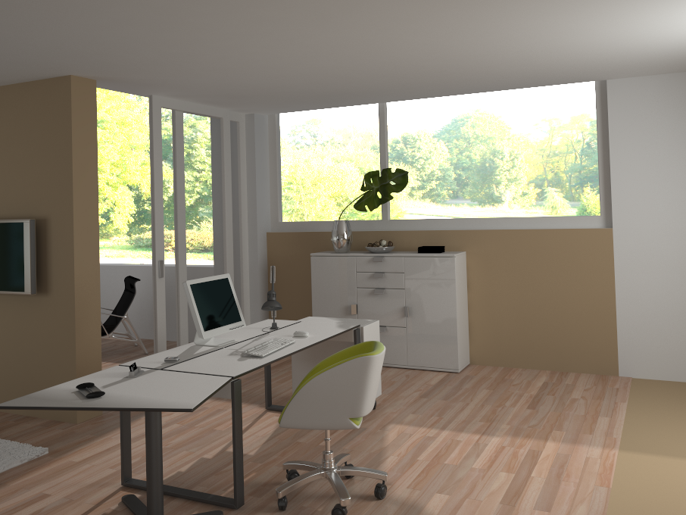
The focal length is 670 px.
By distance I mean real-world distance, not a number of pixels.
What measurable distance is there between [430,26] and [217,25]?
1.26 metres

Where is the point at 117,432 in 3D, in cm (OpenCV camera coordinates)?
(-161, 124, 492)

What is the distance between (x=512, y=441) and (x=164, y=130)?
3.95m

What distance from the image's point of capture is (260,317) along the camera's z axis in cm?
743

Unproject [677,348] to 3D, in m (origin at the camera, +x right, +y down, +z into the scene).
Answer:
(2.85, 0.76, 5.81)

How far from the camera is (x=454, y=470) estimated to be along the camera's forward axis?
406 centimetres

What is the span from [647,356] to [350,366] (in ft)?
11.7

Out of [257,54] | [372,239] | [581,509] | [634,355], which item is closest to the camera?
[581,509]

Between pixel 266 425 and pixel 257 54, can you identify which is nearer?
pixel 257 54

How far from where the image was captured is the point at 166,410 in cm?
304

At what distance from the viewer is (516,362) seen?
6415mm

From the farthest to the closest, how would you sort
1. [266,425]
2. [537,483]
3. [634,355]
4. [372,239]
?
[372,239] > [634,355] > [266,425] > [537,483]

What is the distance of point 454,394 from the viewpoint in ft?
18.5

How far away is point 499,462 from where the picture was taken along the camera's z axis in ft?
13.7

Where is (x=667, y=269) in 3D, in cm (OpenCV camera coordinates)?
(278, 10, 577)

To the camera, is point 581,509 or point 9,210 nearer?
point 581,509

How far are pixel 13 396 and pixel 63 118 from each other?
7.37 ft

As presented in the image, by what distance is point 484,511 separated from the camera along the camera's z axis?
3.53 metres

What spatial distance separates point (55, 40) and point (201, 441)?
277 centimetres

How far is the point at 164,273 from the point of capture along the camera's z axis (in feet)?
20.0

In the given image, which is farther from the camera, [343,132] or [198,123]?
[343,132]

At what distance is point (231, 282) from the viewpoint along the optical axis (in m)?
4.64

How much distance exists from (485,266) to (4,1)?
468 cm
